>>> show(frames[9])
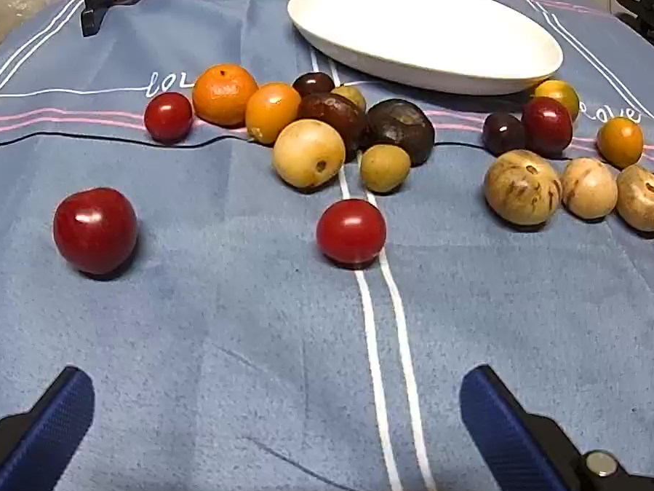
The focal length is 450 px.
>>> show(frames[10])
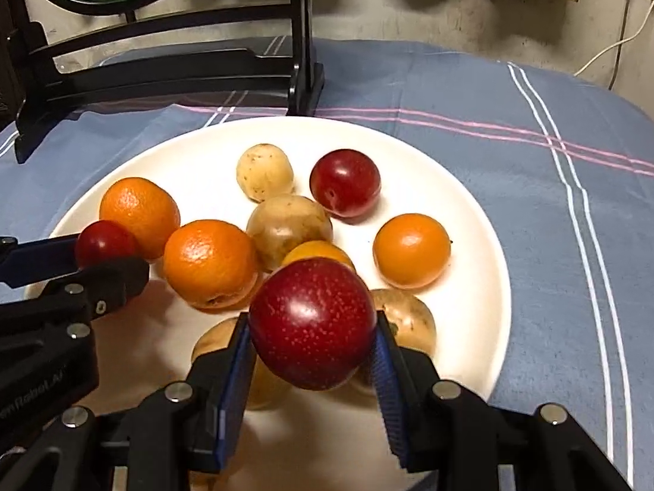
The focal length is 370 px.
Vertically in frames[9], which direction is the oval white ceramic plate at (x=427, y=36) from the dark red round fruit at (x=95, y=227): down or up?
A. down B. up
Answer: B
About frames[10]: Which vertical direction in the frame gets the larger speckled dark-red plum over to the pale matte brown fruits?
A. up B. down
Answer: A
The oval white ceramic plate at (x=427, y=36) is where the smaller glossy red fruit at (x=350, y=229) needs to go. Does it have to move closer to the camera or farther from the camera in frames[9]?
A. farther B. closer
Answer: A
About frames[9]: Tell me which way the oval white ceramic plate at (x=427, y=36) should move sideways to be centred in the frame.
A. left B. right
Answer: A
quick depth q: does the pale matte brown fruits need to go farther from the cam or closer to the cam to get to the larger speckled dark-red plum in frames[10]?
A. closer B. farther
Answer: A
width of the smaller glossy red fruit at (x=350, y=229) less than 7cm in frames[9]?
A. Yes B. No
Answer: A
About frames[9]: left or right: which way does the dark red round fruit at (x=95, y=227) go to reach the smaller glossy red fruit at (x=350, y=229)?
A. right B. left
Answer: A
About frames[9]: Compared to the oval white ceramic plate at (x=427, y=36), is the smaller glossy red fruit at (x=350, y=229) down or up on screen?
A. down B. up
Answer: A
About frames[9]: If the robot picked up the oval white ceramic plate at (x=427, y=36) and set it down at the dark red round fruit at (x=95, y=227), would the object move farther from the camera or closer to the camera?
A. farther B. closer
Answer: B
